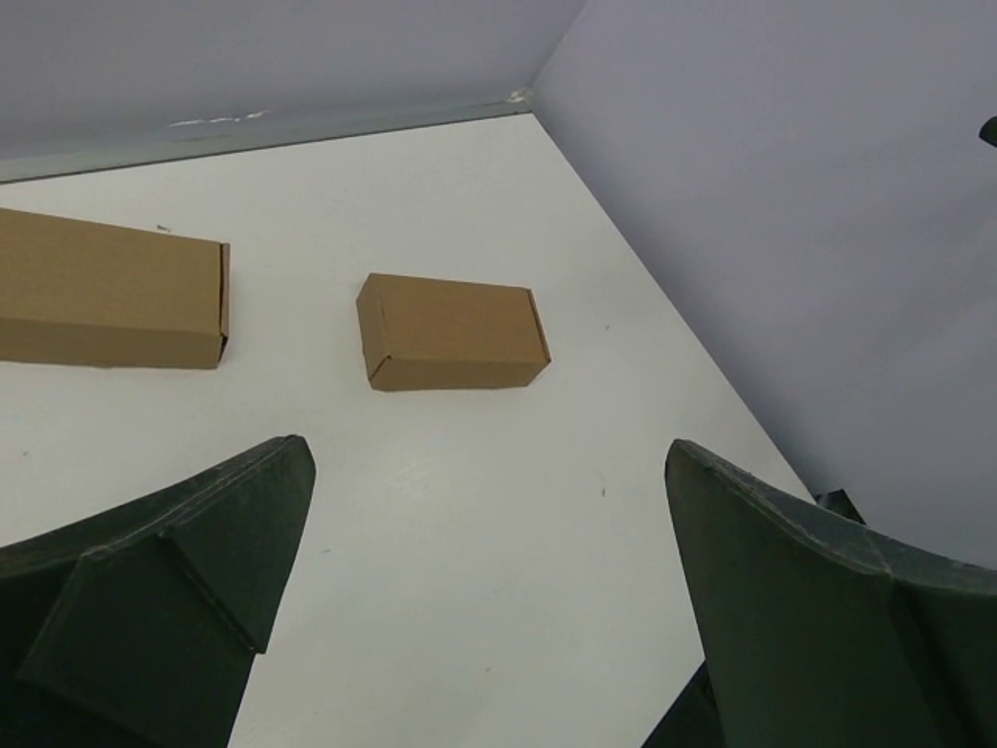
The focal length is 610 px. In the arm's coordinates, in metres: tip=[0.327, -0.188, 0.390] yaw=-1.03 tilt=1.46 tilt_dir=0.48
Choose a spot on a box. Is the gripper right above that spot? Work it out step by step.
Box: pixel (95, 295)
Going straight down, the gripper lands at: (248, 644)
Gap right in the picture: about -0.165 m
Gap up in the picture: about 0.216 m
Picture right, in the arm's axes = (cos(yaw), sin(yaw)) = (cos(-1.03), sin(-1.03)) = (0.515, -0.857)
Picture up, in the arm's axes = (-sin(yaw), cos(yaw)) = (0.857, 0.515)
Move = gap right * picture right + gap up * picture up = -0.165 * (0.515, -0.857) + 0.216 * (0.857, 0.515) = (0.100, 0.253) m
Target = tip + move = (0.327, -0.188) + (0.100, 0.253) = (0.427, 0.065) m
Length of the move = sqrt(0.100^2 + 0.253^2) = 0.272 m
Lined up (within 0.02 m)? 0.272 >= 0.02, so no
